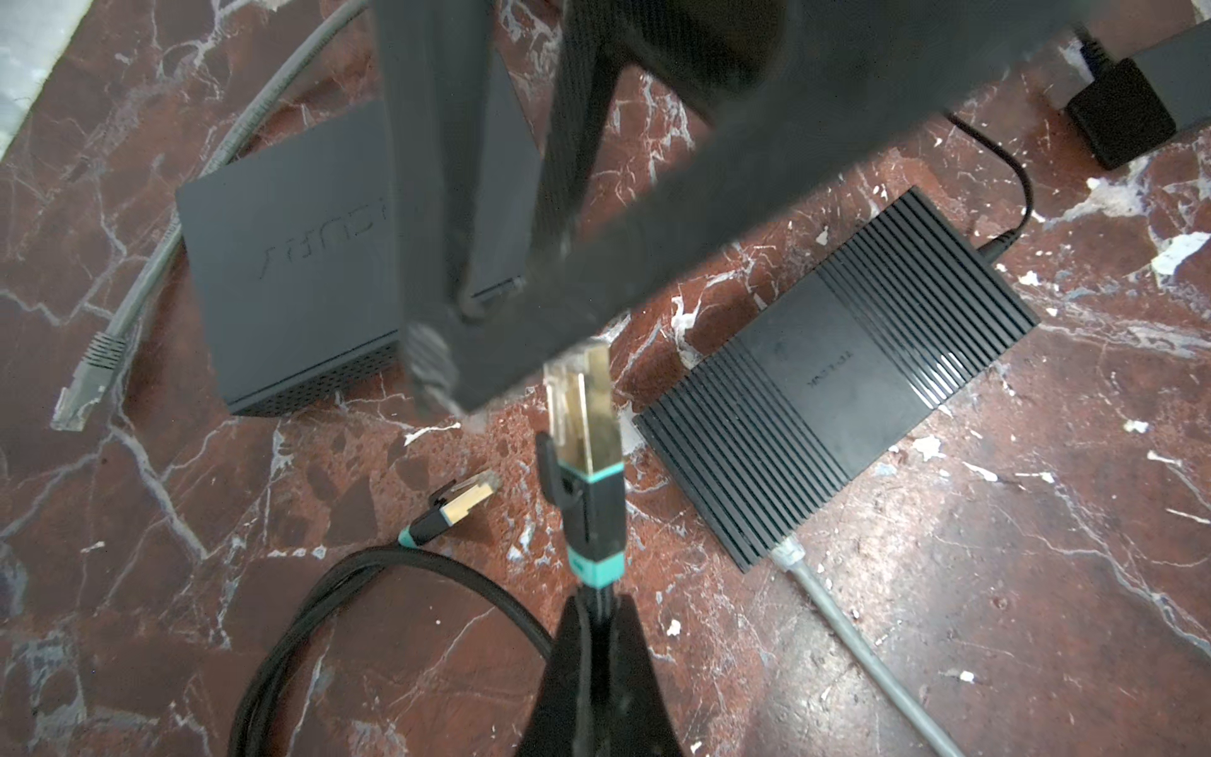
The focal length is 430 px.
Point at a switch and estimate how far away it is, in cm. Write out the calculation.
Location: (839, 374)
Edges: (687, 496), (977, 251)
Size in pixels = sqrt((977 - 687)**2 + (496 - 251)**2) = 380 px
Physical size ~ 13.9 cm
Depth = focal length * physical size / size in pixels = 430 * 13.9 / 380 = 15.7 cm
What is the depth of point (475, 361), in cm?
6.5
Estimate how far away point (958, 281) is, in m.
0.159
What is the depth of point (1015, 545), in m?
0.171
